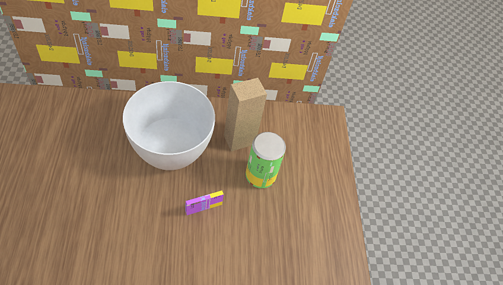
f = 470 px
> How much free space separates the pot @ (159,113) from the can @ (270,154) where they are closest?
8 cm
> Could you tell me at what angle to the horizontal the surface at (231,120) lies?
90°
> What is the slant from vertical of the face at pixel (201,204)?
0°
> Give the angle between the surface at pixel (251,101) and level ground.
90°
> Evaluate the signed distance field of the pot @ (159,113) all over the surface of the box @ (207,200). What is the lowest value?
8 cm
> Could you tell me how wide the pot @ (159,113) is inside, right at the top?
18 cm
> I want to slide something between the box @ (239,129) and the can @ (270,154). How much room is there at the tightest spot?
4 cm
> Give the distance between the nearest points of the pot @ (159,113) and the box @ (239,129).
3 cm
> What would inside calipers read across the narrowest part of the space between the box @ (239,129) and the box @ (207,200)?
12 cm
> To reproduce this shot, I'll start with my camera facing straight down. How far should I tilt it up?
34°
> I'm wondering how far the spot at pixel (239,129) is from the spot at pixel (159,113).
20 cm
